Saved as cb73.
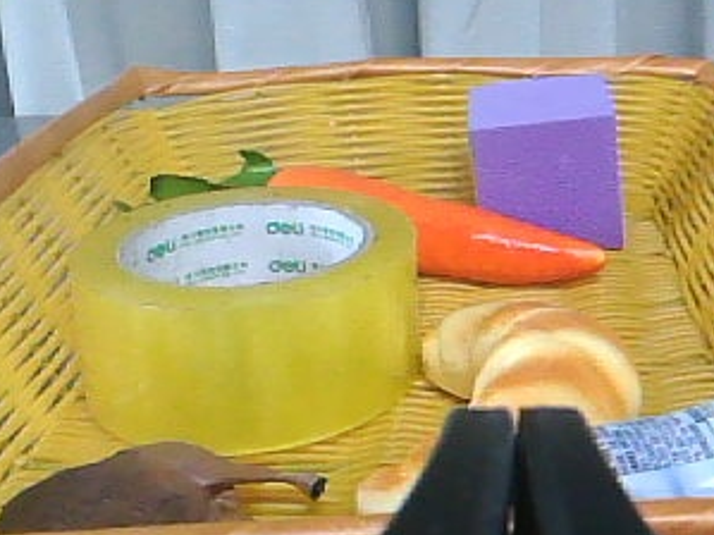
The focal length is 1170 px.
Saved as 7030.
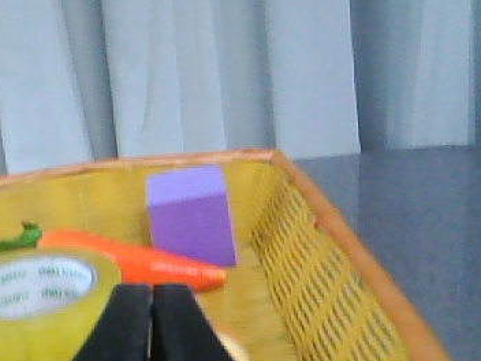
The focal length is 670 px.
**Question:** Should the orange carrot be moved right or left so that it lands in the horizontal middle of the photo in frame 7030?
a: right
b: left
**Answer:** a

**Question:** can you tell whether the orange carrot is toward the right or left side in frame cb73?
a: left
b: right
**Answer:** b

